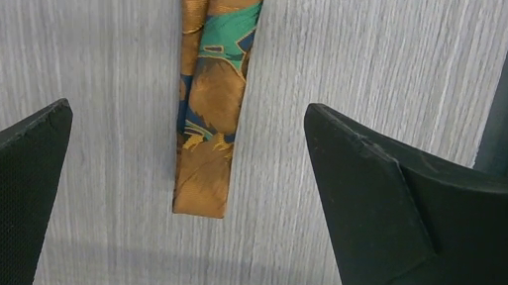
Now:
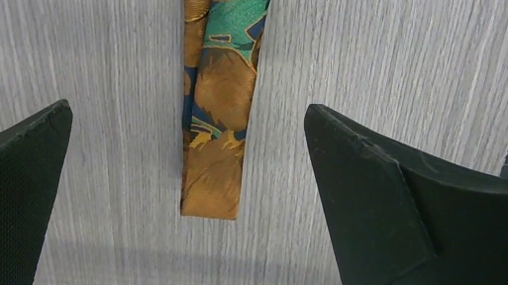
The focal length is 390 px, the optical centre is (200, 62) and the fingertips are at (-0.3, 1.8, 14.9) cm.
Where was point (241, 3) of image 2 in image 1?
[233, 18]
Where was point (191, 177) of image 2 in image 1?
[183, 176]
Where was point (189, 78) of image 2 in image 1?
[185, 85]
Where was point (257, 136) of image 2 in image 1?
[246, 140]
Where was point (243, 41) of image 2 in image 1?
[234, 52]
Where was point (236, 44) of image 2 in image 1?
[227, 54]
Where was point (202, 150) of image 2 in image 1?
[194, 150]
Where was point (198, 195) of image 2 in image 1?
[189, 193]
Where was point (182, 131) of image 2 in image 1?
[176, 134]
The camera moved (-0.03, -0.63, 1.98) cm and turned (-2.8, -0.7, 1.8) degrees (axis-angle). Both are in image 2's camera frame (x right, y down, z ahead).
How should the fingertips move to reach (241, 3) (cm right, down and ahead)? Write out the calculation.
Same point in image 1: (233, 18)
Lens distortion: small
Without the rotation = (233, 18) rotated by (2.8, 0.7, -1.8) degrees = (236, -3)
Disparity in y = -3 - 3 = -6 px, too small to triangulate
Estimated depth: about 18.6 cm
Right of the camera = (x - centre x) * depth / focal length = (241 - 200) * 18.6 / 390 = 2.0 cm
Down from the camera = (y - centre y) * depth / focal length = (3 - 62) * 18.6 / 390 = -2.8 cm
Offset = (right, down, depth) - fingertips = (2.0, -2.8, 18.6) - (-0.3, 1.8, 14.9) = (2.3, -4.6, 3.7) cm
Would closing now pinch that exact spot? no
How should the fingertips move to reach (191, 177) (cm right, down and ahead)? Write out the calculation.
Same point in image 1: (183, 176)
Lens distortion: small
Without the rotation = (183, 176) rotated by (2.8, 0.7, -1.8) degrees = (191, 156)
Disparity in y = 156 - 177 = -21 px
Pixels from centre = 156 - 62 = 94 px
Depth = (focal length * move down - pixels from centre * move ahead) / disparity = (390 * (-0.63) - 94 * 1.98) / (-21) = (-245.7 - 186.12) / (-21) = -431.82 / (-21) = 20.6 cm
Right of the camera = (x - centre x) * depth / focal length = (191 - 200) * 20.6 / 390 = -0.5 cm
Down from the camera = (y - centre y) * depth / focal length = (177 - 62) * 20.6 / 390 = 6.1 cm
Offset = (right, down, depth) - fingertips = (-0.5, 6.1, 20.6) - (-0.3, 1.8, 14.9) = (-0.2, 4.3, 5.7) cm
Would closing now pinch that exact spot? no
